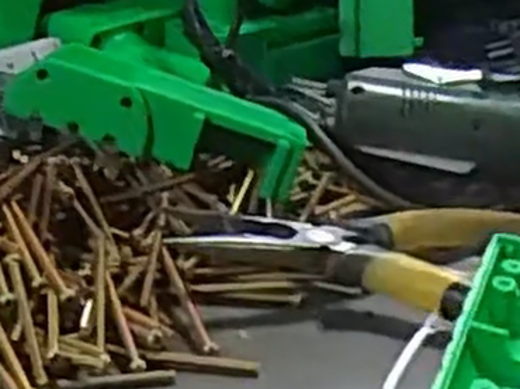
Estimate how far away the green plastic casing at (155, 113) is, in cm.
41.5
